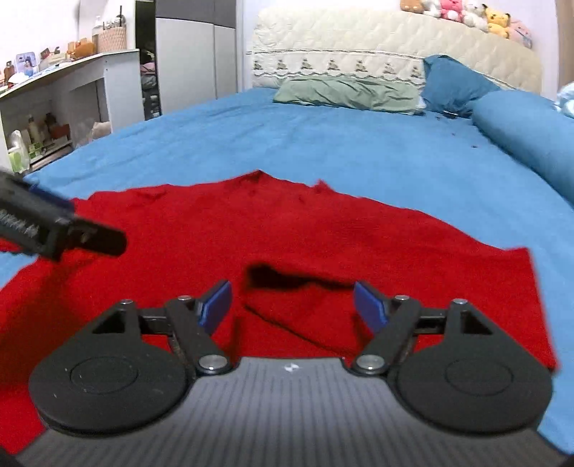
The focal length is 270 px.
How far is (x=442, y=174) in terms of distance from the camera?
15.74 inches

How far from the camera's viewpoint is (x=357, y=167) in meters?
0.411

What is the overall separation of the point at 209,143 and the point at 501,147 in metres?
0.868

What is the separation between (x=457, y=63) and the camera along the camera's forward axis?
101.2 cm

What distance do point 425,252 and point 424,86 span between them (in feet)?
4.708

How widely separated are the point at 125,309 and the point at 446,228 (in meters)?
0.273

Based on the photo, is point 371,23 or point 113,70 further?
point 371,23

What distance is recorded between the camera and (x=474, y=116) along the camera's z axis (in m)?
0.861

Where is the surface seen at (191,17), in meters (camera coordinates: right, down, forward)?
(-0.539, -1.138, 1.034)

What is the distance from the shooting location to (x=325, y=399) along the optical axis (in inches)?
1.86

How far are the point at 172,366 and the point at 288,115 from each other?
86.1 centimetres

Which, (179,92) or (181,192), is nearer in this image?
(181,192)

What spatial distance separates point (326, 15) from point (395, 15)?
0.416 meters

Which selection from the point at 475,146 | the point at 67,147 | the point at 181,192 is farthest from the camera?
the point at 67,147

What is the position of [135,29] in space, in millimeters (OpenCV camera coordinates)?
(-686, -870, 780)

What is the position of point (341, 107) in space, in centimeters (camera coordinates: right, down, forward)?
(21.9, -51.9, 105.9)

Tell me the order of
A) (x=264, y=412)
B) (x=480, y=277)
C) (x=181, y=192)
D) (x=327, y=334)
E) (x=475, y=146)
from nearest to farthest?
(x=264, y=412) < (x=327, y=334) < (x=480, y=277) < (x=181, y=192) < (x=475, y=146)

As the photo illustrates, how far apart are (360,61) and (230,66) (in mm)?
880

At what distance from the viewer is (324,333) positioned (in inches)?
5.37

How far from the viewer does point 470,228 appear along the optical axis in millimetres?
256

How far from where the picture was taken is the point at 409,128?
728 millimetres

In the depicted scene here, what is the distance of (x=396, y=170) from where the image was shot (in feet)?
1.331

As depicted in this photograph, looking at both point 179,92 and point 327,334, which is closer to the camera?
point 327,334
